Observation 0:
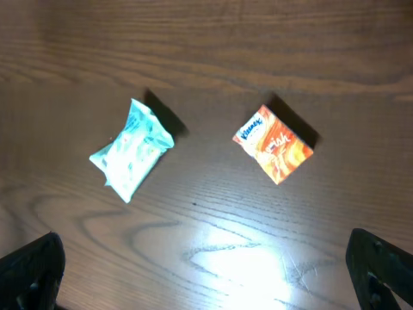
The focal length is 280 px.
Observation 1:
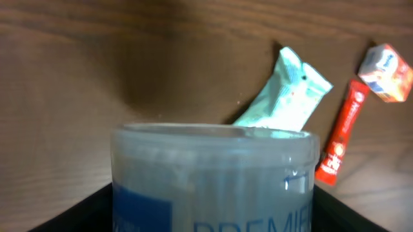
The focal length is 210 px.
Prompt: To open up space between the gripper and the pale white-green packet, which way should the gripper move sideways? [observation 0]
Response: Right

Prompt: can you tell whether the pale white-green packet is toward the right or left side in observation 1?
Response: Right

